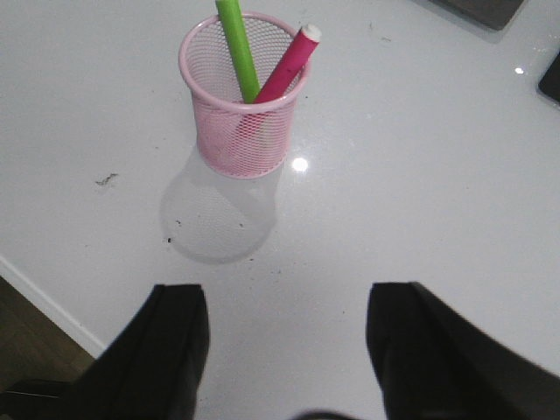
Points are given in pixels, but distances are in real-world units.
### Say how far point (x=499, y=331) is from point (x=273, y=72).
Close to 250 millimeters.

### Quick one: depth of point (x=210, y=99)?
272 millimeters, roughly.

### What distance separates point (x=557, y=28) from the camera?
I'd say 483 millimeters.

### So how far away from us is point (x=273, y=72) in this picture?
The depth is 297 millimeters.

